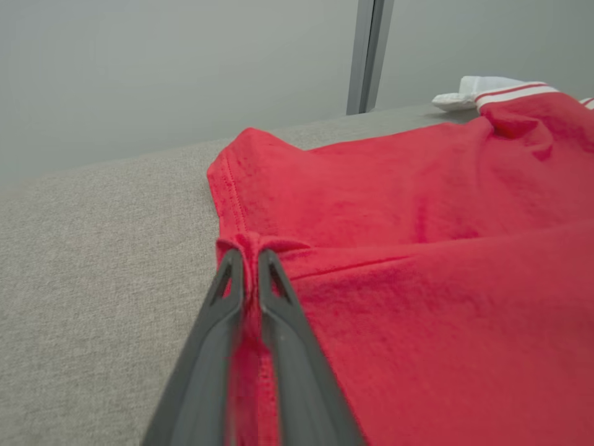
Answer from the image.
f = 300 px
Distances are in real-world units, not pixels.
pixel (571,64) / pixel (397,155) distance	78.0 cm
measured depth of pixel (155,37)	44.8 cm
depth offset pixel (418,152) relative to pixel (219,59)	-27.2 cm
